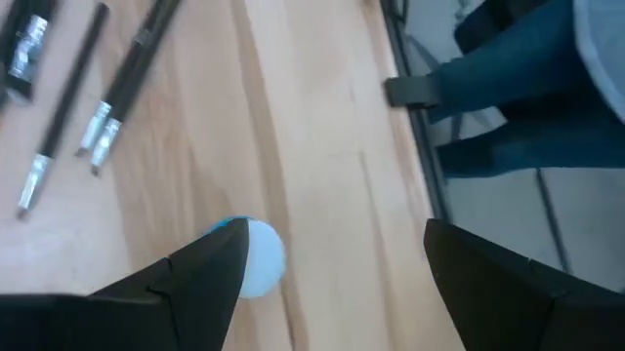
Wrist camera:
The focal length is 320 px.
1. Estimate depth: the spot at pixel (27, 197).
approx. 17.0 cm
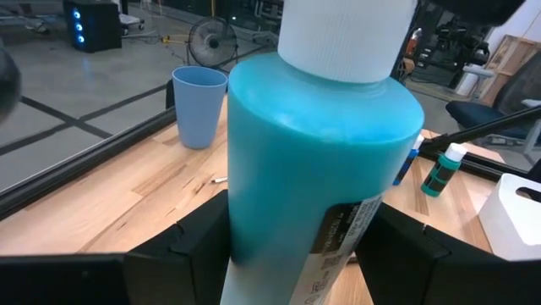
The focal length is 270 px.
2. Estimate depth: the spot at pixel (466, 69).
approx. 194.5 cm
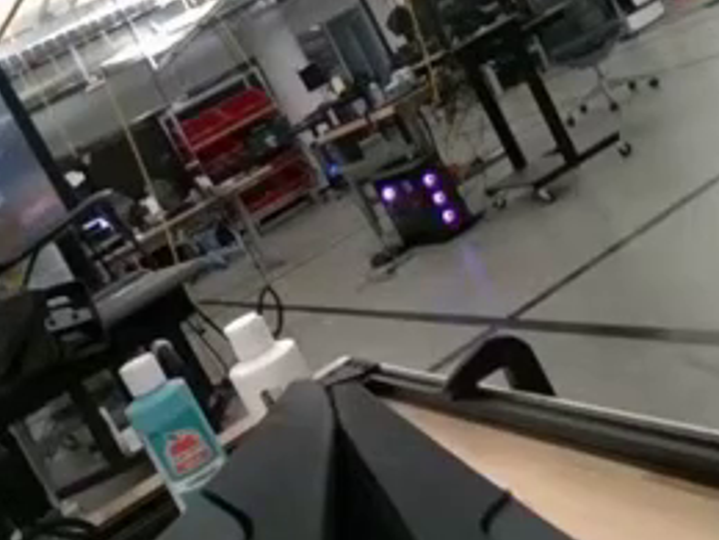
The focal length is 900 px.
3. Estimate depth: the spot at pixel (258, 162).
approx. 524.3 cm
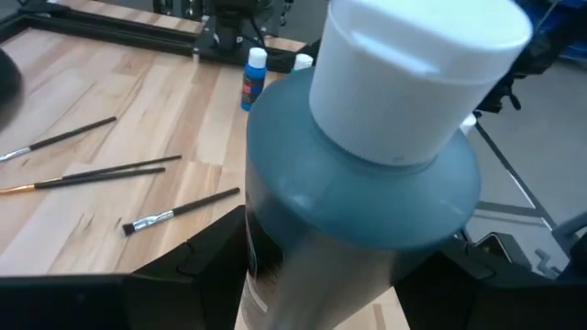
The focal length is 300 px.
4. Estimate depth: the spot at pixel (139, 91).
approx. 48.2 cm
